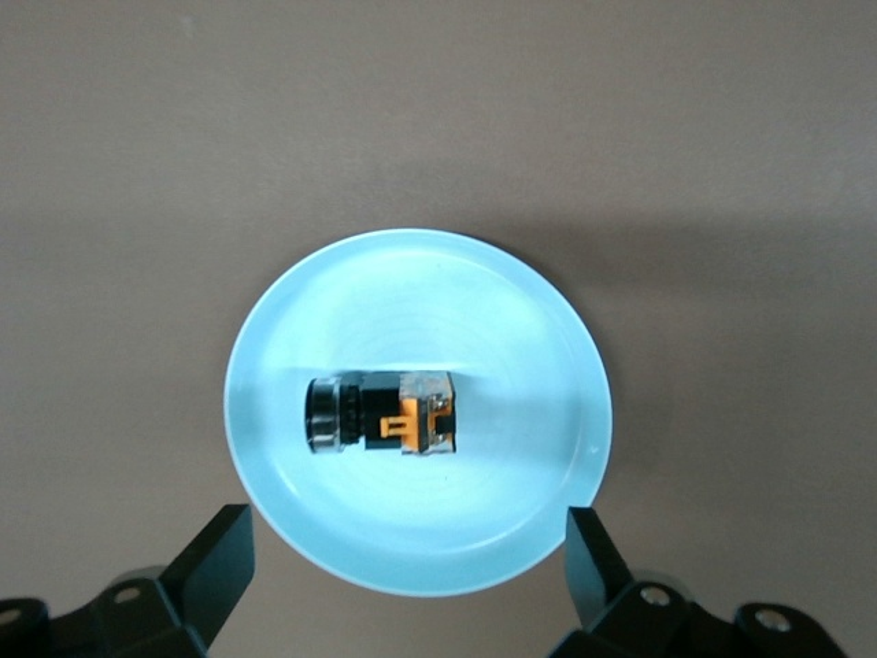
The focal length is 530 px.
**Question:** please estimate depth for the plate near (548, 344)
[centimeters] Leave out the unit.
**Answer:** 25.0

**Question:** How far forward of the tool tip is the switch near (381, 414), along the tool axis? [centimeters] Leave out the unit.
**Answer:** 7.1

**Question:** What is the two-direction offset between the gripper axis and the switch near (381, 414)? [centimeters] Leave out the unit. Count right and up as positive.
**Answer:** -1.7, 2.1

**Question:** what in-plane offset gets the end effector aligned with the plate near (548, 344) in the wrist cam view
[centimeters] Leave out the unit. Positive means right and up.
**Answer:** 6.0, 5.0

